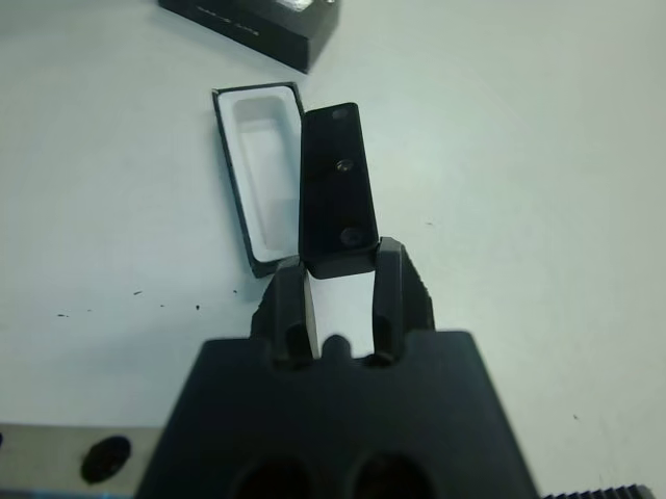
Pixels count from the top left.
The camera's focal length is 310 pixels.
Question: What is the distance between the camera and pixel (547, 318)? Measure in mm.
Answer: Approximately 196 millimeters.

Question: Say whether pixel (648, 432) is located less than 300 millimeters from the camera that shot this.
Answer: Yep.

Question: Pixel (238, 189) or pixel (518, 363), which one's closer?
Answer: Pixel (238, 189).

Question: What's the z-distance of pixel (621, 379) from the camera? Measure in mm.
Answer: Approximately 194 millimeters.

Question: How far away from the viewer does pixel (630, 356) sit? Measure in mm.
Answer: Approximately 199 millimeters.

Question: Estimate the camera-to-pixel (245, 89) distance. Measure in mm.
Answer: Approximately 175 millimeters.

